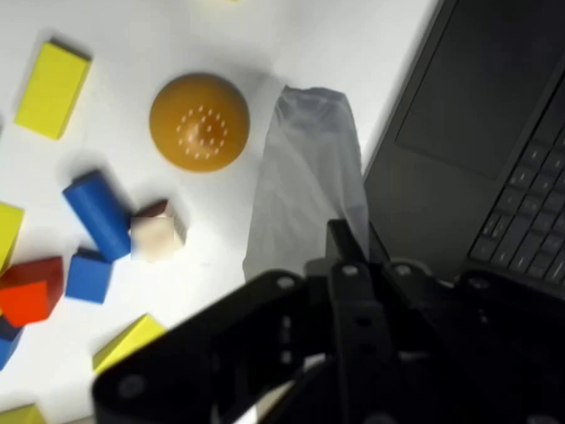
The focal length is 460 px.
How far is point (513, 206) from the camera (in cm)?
37.2
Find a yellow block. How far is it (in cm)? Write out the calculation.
Location: (61, 68)
Opposite edges: (36, 131), (67, 52)
Size in the image = sqrt((67 - 36)**2 + (131 - 52)**2) = 85 px
True size ~ 5.7 cm
Depth = focal length * true size / size in the image = 460 * 5.7 / 85 = 30.8 cm
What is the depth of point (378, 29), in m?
0.323
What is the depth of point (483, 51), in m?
0.331
